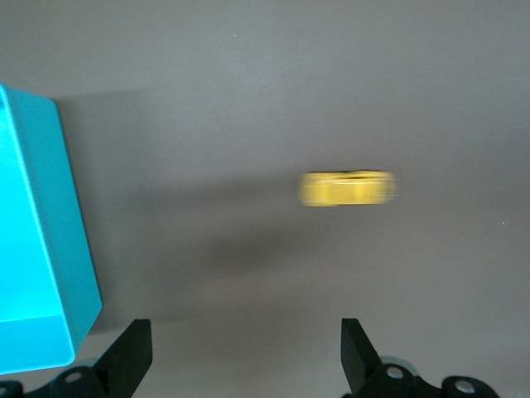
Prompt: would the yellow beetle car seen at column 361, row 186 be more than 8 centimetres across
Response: No

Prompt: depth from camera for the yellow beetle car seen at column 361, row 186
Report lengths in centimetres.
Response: Roughly 44.9 centimetres from the viewpoint.

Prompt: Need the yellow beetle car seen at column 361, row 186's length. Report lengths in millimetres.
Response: I'd say 138 millimetres.

